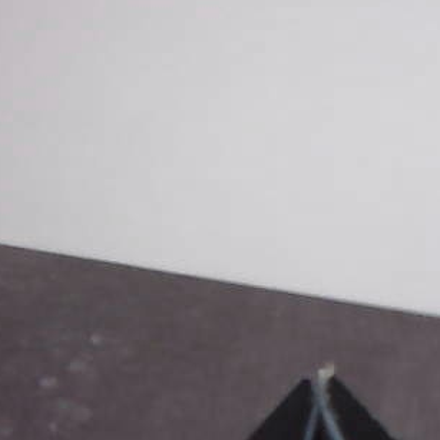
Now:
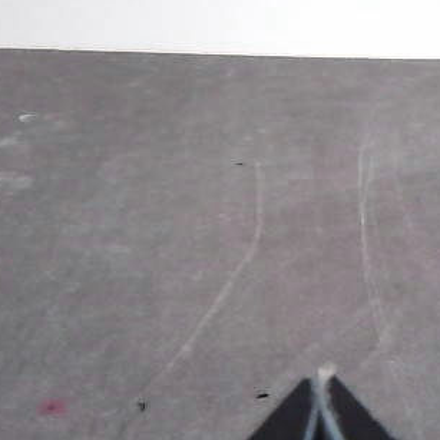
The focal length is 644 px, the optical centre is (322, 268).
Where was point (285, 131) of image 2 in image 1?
hidden
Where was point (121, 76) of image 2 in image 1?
[195, 299]
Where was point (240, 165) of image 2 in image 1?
hidden
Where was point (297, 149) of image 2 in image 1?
hidden
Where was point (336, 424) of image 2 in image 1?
on the gripper
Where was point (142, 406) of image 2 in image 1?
out of view
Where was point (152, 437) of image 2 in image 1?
out of view
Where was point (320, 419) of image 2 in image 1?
on the gripper
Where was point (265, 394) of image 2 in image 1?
out of view
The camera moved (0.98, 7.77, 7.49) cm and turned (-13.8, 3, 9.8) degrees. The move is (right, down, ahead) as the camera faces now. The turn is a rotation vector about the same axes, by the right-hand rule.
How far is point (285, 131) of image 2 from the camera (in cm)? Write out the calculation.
Match in image 1: hidden, so can't triangulate
Estimated depth ~ 55.2 cm
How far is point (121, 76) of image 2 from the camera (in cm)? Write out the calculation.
Match in image 1: (195, 299)
Lens distortion: small
Corrected for the turn = (195, 299) rotated by (13.8, -3, -9.8) degrees = (151, 167)
Disparity in y = 167 - 76 = 91 px
Pixels from centre = 167 - 268 = -101 px
Depth = (focal length * move down - pixels from centre * move ahead) / disparity = (644 * 7.77 - (-101) * 7.49) / 91 = (5003.88 - (-756.49)) / 91 = 5760.37 / 91 = 63.3 cm
